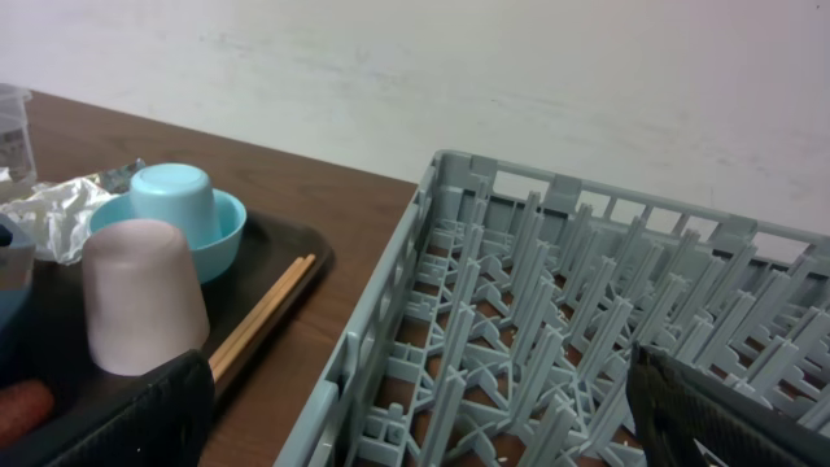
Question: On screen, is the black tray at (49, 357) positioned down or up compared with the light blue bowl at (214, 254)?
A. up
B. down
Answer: B

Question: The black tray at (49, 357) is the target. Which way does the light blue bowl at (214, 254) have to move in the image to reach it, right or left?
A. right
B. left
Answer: B

